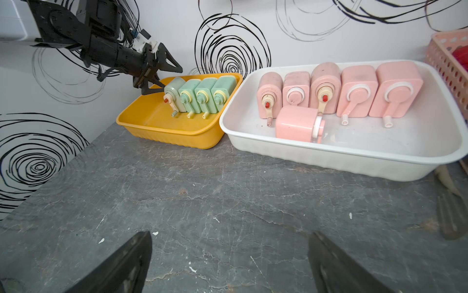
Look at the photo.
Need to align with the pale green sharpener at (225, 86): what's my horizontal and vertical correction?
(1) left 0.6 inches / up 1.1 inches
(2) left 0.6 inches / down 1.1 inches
1
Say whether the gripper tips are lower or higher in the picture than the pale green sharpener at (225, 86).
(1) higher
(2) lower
2
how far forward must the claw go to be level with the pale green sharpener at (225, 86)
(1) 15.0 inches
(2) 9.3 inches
1
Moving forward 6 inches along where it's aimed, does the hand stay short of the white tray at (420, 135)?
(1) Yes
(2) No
1
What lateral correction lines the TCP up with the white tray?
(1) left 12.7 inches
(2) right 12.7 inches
2
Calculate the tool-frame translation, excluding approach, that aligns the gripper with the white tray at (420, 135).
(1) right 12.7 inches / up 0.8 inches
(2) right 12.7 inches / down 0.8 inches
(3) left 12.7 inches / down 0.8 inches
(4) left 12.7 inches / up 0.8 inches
2
